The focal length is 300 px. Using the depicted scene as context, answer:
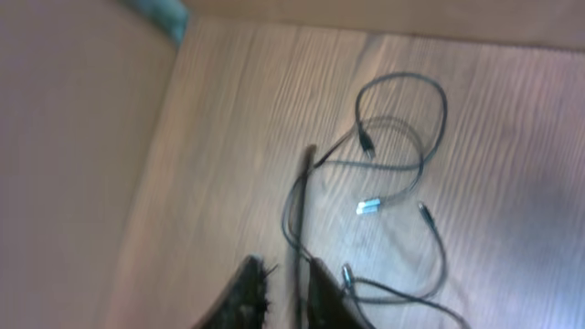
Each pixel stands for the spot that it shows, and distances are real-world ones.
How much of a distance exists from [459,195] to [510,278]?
0.383 ft

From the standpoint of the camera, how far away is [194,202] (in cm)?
55.8

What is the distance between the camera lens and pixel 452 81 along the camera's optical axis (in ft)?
1.380

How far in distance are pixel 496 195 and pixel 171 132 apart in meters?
0.562

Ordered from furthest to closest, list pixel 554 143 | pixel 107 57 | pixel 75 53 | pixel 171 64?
pixel 171 64, pixel 107 57, pixel 75 53, pixel 554 143

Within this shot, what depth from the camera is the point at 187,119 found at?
1.923ft

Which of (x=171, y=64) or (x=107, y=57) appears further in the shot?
(x=171, y=64)

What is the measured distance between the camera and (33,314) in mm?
493

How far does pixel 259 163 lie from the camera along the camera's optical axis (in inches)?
20.38

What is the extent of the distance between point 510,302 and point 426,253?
0.108 m

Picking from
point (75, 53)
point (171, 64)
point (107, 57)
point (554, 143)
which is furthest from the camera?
point (171, 64)

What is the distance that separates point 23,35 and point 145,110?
8.51 inches

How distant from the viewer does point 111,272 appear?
23.86 inches

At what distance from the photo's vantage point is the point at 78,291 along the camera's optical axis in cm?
55.1

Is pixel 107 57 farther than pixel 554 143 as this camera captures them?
Yes

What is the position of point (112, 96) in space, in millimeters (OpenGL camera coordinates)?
(-316, 119, -525)

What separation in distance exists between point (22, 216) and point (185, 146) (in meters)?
0.267

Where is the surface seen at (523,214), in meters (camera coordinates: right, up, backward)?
(0.297, -0.065, -0.374)

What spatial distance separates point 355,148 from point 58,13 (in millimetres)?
478

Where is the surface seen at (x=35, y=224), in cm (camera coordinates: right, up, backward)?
(-40.1, -9.6, -46.3)

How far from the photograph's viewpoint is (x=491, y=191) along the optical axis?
38.9 cm

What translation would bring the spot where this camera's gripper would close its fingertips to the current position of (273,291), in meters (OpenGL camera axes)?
(-0.026, -0.175, -0.387)

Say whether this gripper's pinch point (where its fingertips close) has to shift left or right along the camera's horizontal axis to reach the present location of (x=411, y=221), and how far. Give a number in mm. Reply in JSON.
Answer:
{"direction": "right", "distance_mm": 173}

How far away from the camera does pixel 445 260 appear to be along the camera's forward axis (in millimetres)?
399

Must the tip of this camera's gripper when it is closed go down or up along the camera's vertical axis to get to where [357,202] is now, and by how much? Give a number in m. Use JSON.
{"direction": "down", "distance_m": 0.025}

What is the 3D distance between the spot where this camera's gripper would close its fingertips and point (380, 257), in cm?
37.4

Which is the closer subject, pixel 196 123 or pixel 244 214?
pixel 244 214
